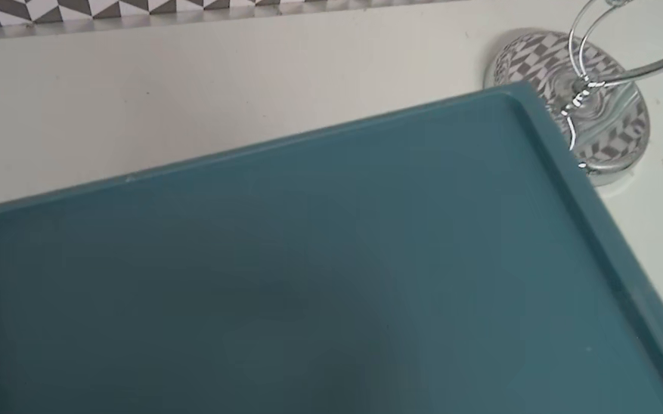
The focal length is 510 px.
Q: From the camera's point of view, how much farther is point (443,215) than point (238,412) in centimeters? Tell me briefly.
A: Roughly 3.4 cm farther from the camera.
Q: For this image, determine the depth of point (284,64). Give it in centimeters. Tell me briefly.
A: 44.8 cm, roughly.
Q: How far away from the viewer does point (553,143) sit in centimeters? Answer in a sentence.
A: I'd estimate 17.5 cm.
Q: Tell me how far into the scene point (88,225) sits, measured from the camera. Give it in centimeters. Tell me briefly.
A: About 12.9 cm.
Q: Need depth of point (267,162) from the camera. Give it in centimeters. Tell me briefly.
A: 15.0 cm.
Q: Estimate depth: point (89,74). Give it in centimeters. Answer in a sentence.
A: I'd estimate 38.9 cm.
